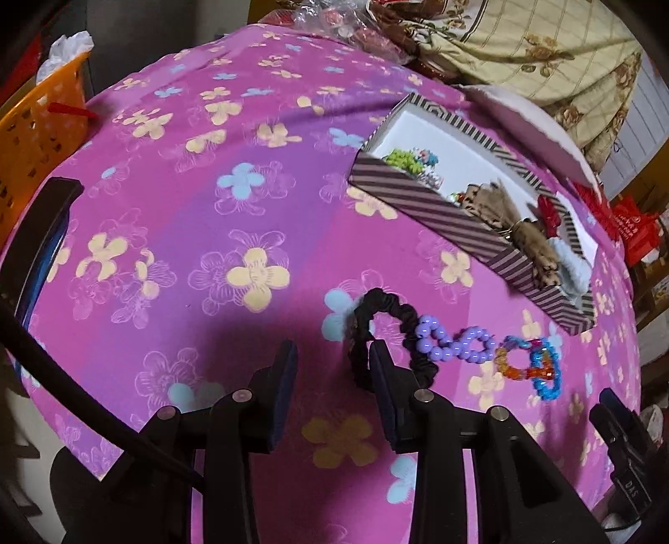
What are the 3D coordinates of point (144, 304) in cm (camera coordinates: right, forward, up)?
(-11.9, 12.8, -1.5)

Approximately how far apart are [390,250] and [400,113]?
0.797 feet

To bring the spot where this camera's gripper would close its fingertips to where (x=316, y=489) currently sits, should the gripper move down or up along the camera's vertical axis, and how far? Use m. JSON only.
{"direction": "down", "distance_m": 0.081}

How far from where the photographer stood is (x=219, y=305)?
14.1 cm

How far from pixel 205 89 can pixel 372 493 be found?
0.452 meters

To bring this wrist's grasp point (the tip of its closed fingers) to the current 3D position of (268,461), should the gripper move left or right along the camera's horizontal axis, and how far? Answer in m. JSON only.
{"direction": "left", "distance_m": 0.035}

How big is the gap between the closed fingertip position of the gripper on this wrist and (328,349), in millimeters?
17

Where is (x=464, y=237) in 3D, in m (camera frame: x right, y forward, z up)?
(0.110, 0.198, 0.037)

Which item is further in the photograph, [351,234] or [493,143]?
[493,143]

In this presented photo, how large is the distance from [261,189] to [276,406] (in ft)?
0.530

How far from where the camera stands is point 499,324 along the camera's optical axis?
0.617 feet

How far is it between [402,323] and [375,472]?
0.320ft

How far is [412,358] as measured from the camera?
15.5 centimetres

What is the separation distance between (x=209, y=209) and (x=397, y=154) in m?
0.179

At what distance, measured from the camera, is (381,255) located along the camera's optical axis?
7.32 inches

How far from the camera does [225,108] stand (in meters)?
0.208

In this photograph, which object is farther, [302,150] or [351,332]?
[302,150]

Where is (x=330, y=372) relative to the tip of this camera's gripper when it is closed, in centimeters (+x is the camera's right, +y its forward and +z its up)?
(-0.3, 1.1, -1.8)

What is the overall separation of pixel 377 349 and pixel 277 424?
5.4 cm

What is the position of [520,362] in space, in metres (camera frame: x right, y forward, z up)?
(0.165, 0.177, -0.072)

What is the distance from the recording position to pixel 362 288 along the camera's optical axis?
6.68 inches

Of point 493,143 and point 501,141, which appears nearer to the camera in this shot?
point 493,143

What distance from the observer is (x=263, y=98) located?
0.237m

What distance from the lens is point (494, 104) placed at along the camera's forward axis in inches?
14.00

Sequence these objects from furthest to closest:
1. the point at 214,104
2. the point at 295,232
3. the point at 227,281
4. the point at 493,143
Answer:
the point at 493,143, the point at 214,104, the point at 295,232, the point at 227,281

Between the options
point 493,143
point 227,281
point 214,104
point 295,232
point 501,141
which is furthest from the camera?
point 501,141

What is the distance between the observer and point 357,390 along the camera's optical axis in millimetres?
140
